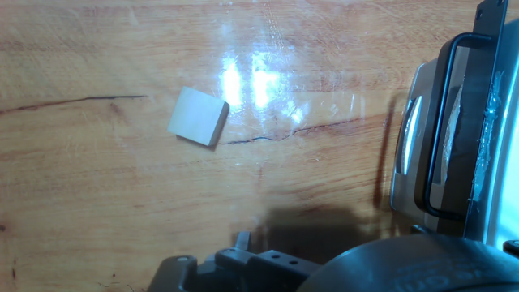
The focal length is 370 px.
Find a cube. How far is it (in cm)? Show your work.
Location: (199, 116)
Endpoints: (190, 140), (207, 94)
Span in the image = √((207 - 190)² + (140 - 94)²) = 49 px
Actual span ≈ 5.1 cm
Distance from the camera = focal length × actual span / span in the image = 370 × 5.1 / 49 = 38.5 cm
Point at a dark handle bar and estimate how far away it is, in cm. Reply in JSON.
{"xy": [443, 97], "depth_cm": 25.8}
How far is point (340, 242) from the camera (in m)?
0.43
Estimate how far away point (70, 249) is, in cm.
42.9
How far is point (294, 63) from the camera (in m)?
0.42
